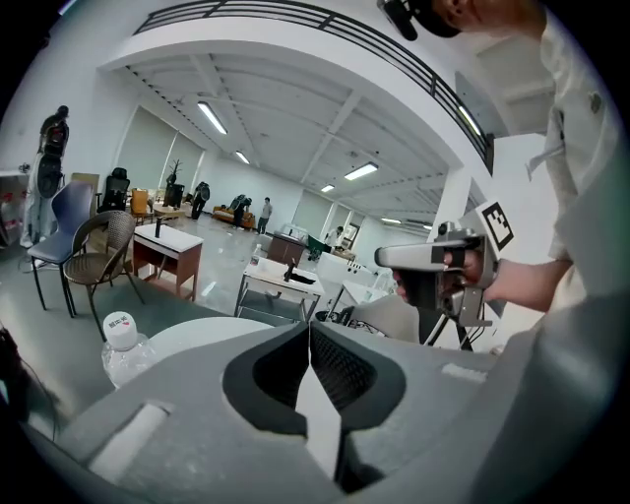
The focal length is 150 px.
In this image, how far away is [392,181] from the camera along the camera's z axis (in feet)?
10.531

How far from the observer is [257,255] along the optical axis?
3.778ft

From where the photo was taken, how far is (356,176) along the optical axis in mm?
3041

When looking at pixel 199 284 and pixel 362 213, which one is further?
pixel 362 213

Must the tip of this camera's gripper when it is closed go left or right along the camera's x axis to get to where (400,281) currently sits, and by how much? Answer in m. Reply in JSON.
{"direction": "right", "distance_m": 0.113}

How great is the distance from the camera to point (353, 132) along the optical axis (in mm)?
2043

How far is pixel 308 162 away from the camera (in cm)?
403.5

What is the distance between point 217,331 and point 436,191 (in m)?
3.961

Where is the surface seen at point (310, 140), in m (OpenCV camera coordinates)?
(-0.041, -2.316, 2.741)

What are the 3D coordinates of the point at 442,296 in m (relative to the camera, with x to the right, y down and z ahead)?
(0.183, 0.067, 0.165)

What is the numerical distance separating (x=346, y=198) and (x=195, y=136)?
5.293 metres

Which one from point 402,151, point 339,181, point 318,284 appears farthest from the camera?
point 339,181

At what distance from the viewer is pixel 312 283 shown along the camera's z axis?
1.435 m

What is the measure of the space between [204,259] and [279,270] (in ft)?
6.429

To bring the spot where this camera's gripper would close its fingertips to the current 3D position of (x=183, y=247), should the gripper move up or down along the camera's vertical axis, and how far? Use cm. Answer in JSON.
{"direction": "up", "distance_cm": 7.0}

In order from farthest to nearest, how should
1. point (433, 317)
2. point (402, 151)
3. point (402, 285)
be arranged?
1. point (402, 151)
2. point (433, 317)
3. point (402, 285)

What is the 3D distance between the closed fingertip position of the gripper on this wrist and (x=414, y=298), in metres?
0.161

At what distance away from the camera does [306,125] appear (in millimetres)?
2146

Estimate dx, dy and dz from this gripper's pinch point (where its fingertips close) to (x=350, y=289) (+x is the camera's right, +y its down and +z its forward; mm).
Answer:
(443, 423, 1576)

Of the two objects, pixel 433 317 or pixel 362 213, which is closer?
pixel 433 317

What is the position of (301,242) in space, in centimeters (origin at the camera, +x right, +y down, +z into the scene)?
(-25.5, -16.1, 348.3)

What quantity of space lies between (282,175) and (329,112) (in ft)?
9.832

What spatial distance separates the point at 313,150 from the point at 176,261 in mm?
3447

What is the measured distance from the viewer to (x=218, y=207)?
4577mm

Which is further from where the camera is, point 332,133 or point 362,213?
point 362,213

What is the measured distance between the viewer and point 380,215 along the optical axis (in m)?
4.645

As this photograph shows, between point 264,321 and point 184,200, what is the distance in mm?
5519
